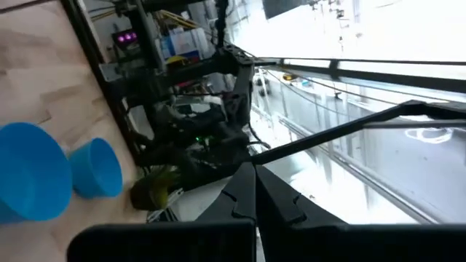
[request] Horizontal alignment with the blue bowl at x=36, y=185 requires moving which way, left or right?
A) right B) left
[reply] B)
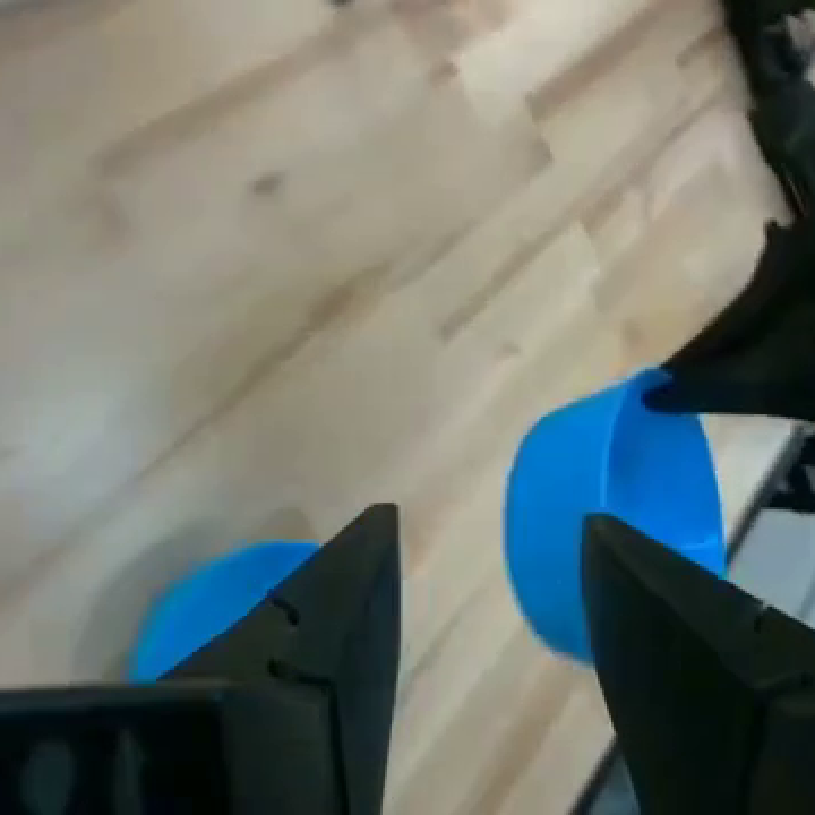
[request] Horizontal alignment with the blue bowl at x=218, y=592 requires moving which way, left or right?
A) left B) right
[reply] A)
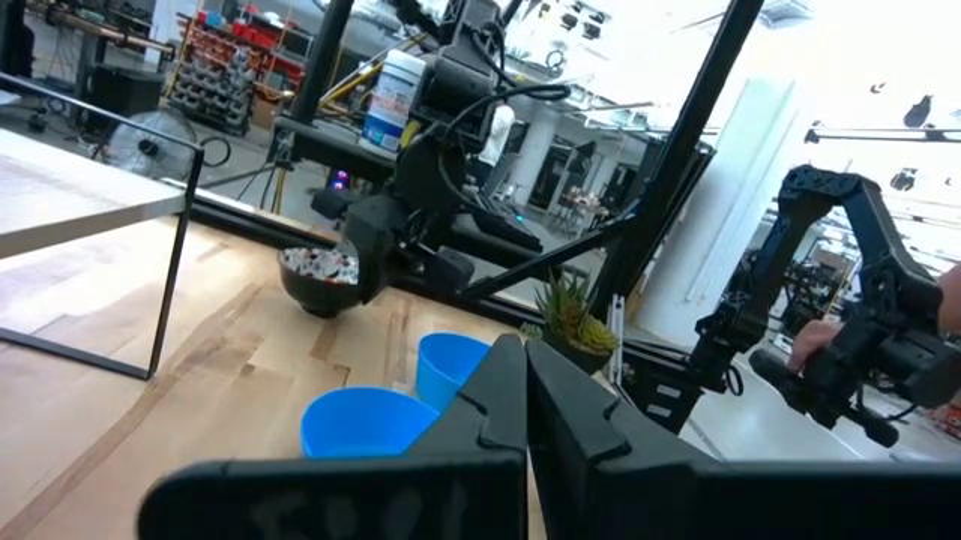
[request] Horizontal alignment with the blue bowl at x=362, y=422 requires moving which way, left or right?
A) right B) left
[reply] B)
